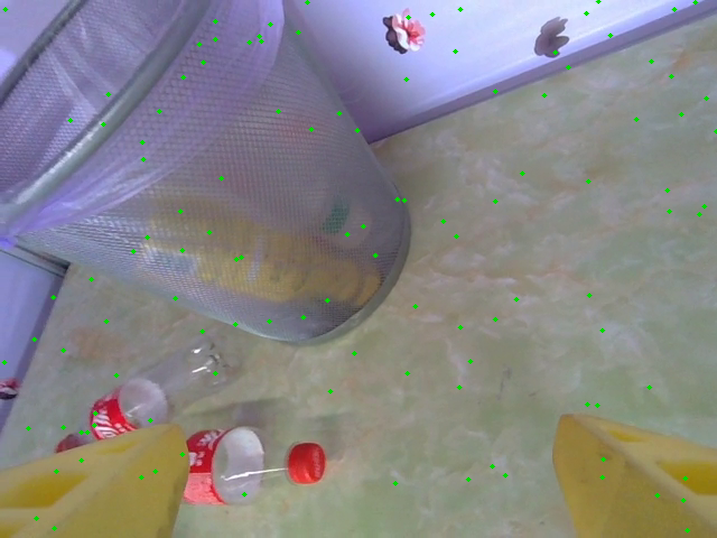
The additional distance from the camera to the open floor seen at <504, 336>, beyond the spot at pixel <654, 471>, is 28 cm.
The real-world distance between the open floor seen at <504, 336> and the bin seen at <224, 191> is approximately 23 cm.
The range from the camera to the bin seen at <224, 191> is 25 cm.
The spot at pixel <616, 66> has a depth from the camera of 40 cm.
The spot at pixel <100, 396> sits 57 cm from the camera.
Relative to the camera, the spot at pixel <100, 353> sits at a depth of 61 cm.
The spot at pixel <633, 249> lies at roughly 32 cm from the camera.
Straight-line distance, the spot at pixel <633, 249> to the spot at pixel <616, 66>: 19 cm.
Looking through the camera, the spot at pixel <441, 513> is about 31 cm away.
